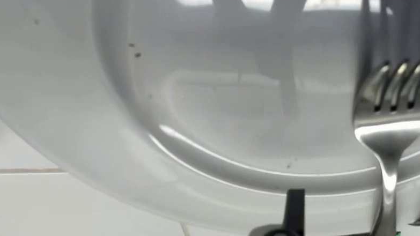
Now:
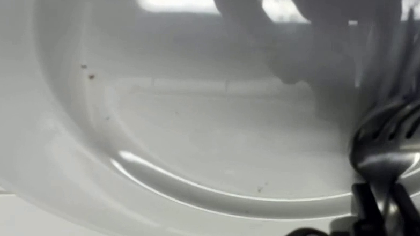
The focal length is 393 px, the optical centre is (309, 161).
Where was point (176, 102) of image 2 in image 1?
[215, 79]
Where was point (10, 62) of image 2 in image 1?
[69, 38]
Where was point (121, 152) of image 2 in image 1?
[162, 127]
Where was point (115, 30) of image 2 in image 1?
[166, 8]
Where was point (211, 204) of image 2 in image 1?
[240, 181]
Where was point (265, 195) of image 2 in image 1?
[291, 173]
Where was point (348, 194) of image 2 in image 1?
[371, 172]
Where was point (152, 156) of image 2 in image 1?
[188, 133]
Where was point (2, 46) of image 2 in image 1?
[65, 23]
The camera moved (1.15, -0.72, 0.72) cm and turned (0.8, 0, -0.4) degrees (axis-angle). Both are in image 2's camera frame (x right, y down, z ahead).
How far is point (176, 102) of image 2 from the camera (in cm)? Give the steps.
Same point in image 1: (215, 79)
Lens distortion: small
Corrected for the turn = (215, 79) rotated by (-0.8, 0, 0.4) degrees = (216, 84)
Parallax in x = 216 - 176 = 40 px
Pixels from centre = 216 - 309 = -93 px
Depth = (focal length * move right - pixels from centre * move ahead) / parallax = (393 * 1.15 - (-93) * 0.72) / 40 = (451.95 - (-66.96)) / 40 = 518.91 / 40 = 13.0 cm
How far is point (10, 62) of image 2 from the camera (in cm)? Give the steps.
Same point in image 1: (69, 38)
Lens distortion: small
Corrected for the turn = (69, 38) rotated by (-0.8, 0, 0.4) degrees = (71, 42)
Parallax in x = 71 - 10 = 61 px
Pixels from centre = 71 - 309 = -238 px
Depth = (focal length * move right - pixels from centre * move ahead) / parallax = (393 * 1.15 - (-238) * 0.72) / 61 = (451.95 - (-171.36)) / 61 = 623.31 / 61 = 10.2 cm
